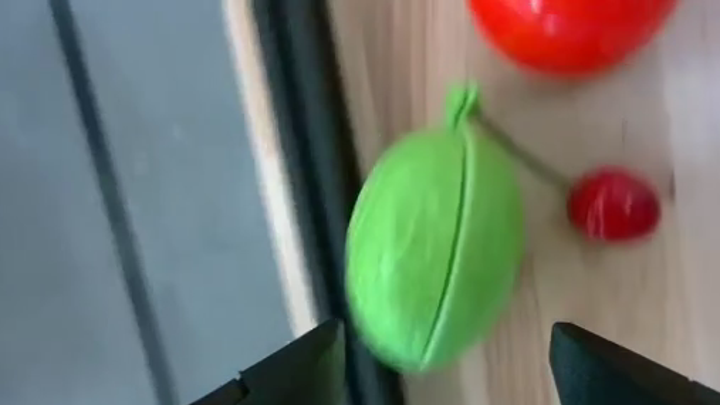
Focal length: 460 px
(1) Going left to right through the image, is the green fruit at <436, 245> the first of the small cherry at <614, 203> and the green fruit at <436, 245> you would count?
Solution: yes
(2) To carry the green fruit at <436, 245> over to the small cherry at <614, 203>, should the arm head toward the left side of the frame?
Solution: no
